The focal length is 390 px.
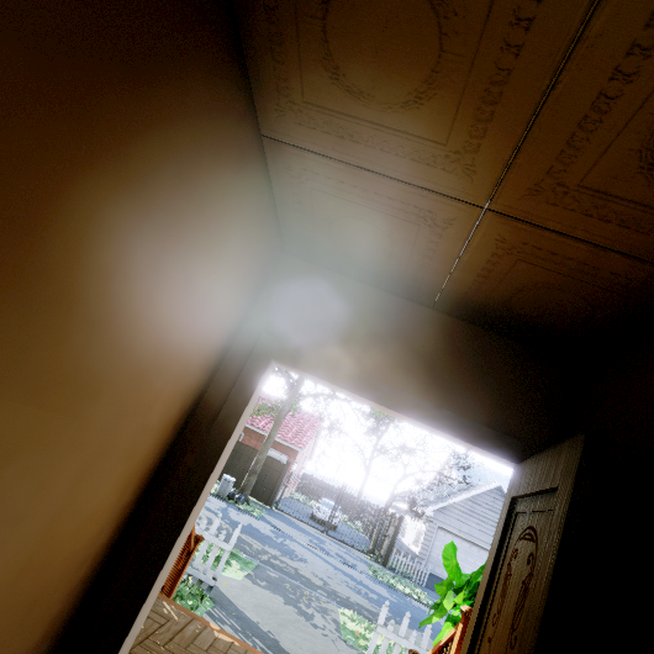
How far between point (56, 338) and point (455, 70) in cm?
138

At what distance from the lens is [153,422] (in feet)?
5.91

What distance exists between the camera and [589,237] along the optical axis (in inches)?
58.9

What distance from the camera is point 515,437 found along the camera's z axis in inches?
83.2

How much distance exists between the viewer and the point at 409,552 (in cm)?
2380

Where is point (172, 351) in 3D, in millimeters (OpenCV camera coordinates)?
(-684, 110, 1726)

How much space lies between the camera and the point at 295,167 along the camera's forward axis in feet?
6.05

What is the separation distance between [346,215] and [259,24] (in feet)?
2.80

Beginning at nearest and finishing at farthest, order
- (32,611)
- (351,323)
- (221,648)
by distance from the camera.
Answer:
(32,611) < (351,323) < (221,648)

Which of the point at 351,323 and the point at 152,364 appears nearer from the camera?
the point at 152,364

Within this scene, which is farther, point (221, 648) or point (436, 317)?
point (221, 648)

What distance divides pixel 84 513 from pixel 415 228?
1872mm

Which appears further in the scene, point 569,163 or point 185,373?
point 185,373

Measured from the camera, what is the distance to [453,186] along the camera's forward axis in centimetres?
156

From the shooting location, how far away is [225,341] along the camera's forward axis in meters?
2.23

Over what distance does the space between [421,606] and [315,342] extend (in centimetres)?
1712

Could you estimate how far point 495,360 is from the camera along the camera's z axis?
7.48ft

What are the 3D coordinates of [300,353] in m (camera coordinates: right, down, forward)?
(-0.16, 0.16, 2.31)

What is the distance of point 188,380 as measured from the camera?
1975mm

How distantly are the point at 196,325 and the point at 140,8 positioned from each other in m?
1.16

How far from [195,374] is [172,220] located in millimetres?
892

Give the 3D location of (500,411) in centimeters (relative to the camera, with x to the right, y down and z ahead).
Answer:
(95, 47, 217)

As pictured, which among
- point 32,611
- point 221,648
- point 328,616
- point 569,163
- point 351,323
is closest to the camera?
point 569,163
